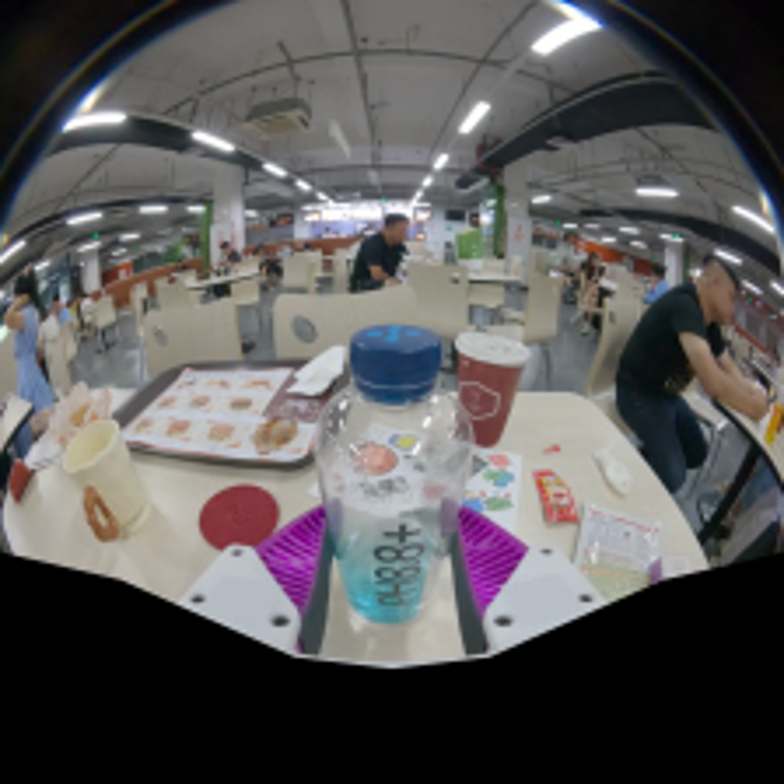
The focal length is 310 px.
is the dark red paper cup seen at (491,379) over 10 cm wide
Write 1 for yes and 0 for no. 0
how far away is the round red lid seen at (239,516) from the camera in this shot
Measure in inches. It's about 10.3 in away.
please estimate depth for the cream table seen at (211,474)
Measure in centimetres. 31.1 cm, roughly.
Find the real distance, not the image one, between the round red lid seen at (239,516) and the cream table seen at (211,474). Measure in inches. About 3.4 in apart.
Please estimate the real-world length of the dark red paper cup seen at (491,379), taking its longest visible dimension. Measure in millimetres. Roughly 140 mm at its longest.
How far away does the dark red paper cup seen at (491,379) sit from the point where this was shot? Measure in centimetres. I'd estimate 32.6 cm.
